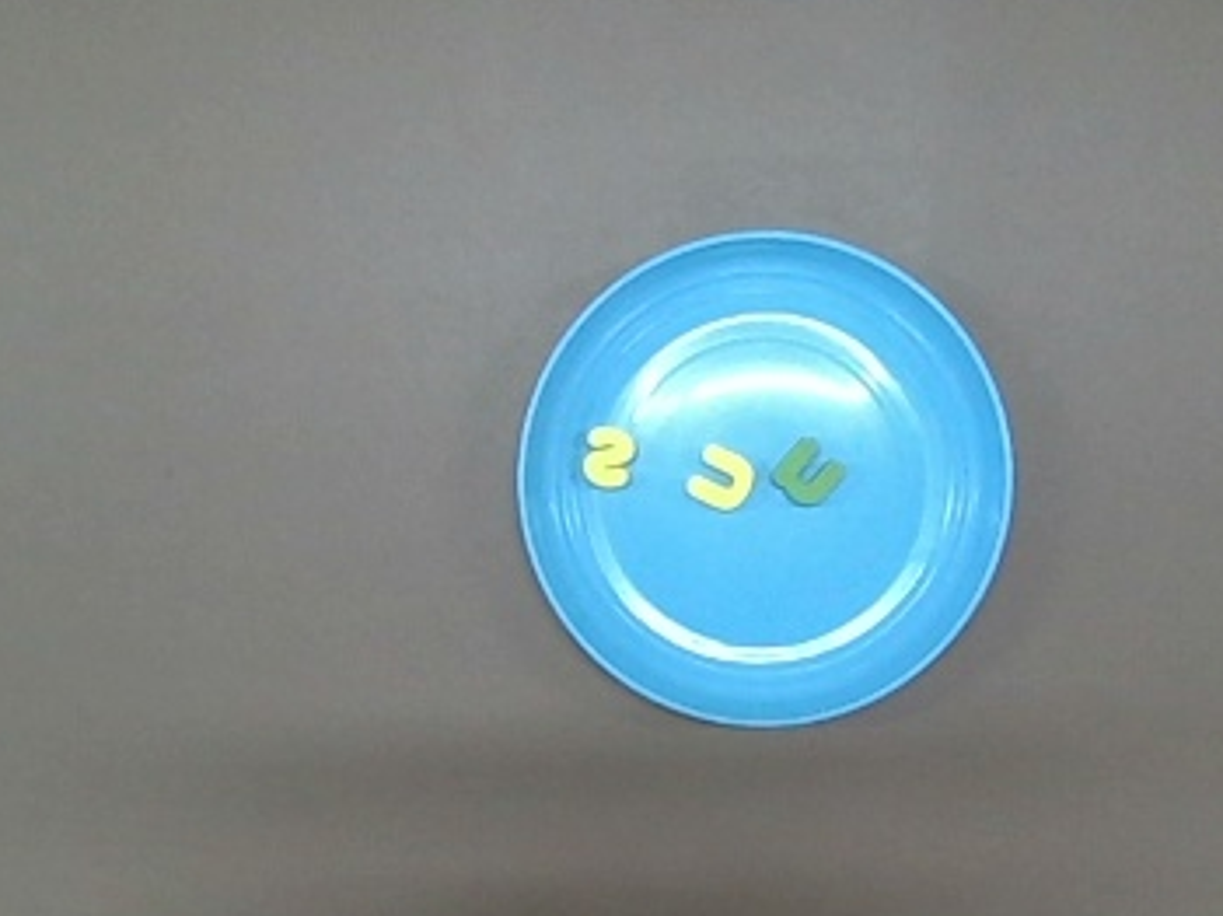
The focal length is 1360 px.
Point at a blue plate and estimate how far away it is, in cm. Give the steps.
Position in the image: (770, 456)
Edge pixels: (591, 654), (939, 306)
Size in pixels = sqrt((939 - 591)^2 + (654 - 306)^2) = 492 px
Actual size ≈ 19.7 cm
Distance from the camera = focal length * actual size / size in pixels = 1360 * 19.7 / 492 = 54.5 cm
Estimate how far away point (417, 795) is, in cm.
57.5
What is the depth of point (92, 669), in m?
0.572
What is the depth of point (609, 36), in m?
0.549
